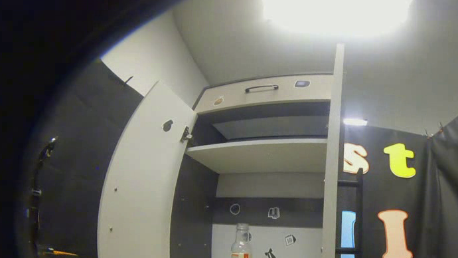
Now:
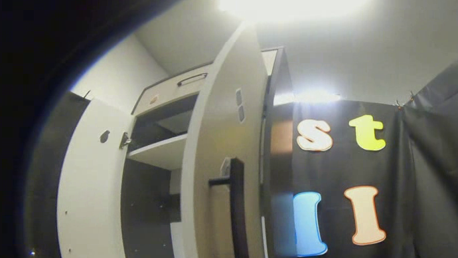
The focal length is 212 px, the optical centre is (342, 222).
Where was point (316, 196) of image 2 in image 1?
[353, 215]
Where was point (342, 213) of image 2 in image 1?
[375, 233]
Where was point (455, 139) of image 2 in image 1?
out of view
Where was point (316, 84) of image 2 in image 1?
[353, 109]
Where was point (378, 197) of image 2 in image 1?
[407, 220]
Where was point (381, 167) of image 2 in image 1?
[411, 194]
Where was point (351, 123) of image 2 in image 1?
[385, 150]
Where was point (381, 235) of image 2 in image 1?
[409, 255]
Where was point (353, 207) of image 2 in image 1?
[385, 228]
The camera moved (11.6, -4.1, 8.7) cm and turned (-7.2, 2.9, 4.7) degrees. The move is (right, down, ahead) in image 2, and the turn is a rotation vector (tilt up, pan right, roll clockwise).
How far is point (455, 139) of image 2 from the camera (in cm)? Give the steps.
In image 1: out of view, so can't triangulate
Depth by eye ≈ 75.1 cm
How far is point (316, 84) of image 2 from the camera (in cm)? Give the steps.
In image 1: (353, 109)
Lens distortion: too large to triangulate
Depth by eye ≈ 108.1 cm
